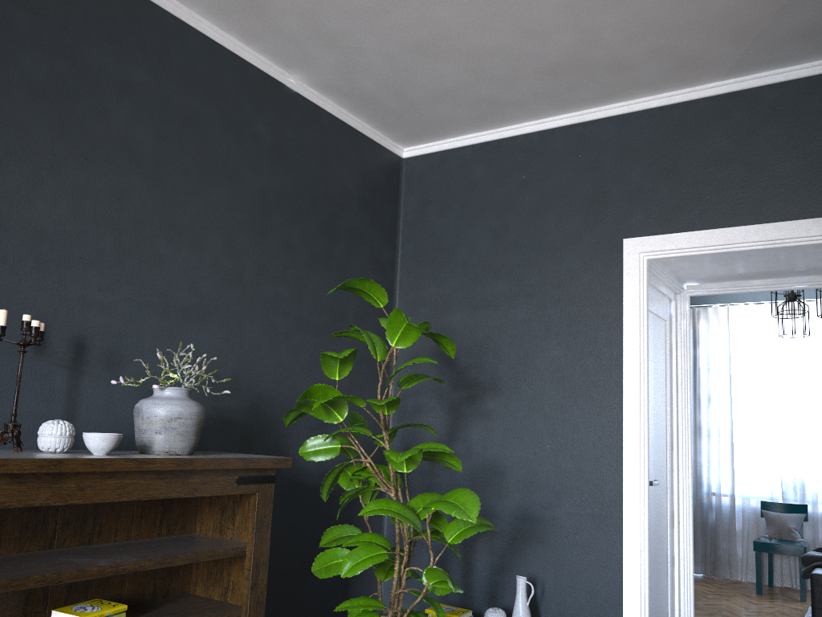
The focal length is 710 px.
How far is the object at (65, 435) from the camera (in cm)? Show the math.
Edges: (37, 435), (121, 439)
Physical size ~ 26.1 cm
Apparent size = sqrt((121 - 37)**2 + (439 - 435)**2) = 84 px
Depth = focal length * physical size / apparent size = 710 * 26.1 / 84 = 220.6 cm
